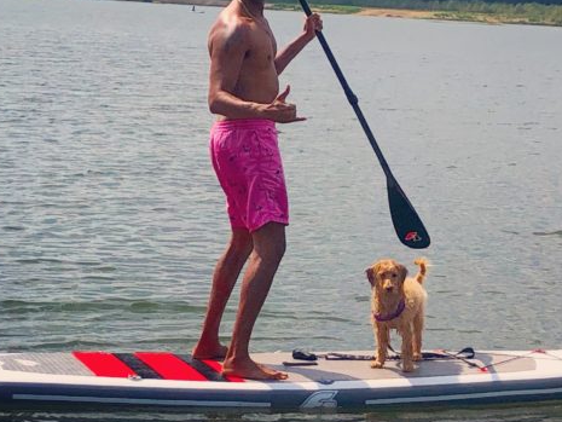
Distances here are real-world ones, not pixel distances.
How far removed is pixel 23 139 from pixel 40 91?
1368 cm

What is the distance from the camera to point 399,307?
9.39 meters

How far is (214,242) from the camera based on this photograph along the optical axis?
15.8m

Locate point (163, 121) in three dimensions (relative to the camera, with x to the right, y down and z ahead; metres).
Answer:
(-3.06, -2.33, 31.71)

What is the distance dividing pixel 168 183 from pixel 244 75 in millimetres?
12178

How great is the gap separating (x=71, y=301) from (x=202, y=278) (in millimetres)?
1875

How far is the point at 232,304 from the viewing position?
1254 cm

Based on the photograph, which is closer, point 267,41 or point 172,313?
point 267,41

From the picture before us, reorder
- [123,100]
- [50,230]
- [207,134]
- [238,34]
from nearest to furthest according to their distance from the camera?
1. [238,34]
2. [50,230]
3. [207,134]
4. [123,100]

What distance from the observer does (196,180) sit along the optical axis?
21.2 meters

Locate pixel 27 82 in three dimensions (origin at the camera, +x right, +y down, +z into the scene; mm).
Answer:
(-8764, -4423, 41865)

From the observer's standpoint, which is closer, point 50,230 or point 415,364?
point 415,364

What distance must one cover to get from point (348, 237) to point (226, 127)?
8221 millimetres

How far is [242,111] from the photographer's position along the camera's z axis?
836 centimetres

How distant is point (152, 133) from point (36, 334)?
58.5 feet

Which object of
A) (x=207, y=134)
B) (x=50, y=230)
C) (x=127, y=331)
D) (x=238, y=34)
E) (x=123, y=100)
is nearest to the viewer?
(x=238, y=34)

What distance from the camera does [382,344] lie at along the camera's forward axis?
31.8 feet

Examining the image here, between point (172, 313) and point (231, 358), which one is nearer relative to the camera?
point (231, 358)

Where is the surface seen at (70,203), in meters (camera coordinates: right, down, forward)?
(-3.10, -0.11, 17.87)

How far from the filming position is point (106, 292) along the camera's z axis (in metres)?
12.5

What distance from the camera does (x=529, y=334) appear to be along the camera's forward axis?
12139 millimetres

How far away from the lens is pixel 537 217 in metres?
19.4

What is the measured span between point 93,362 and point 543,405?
11.7 ft
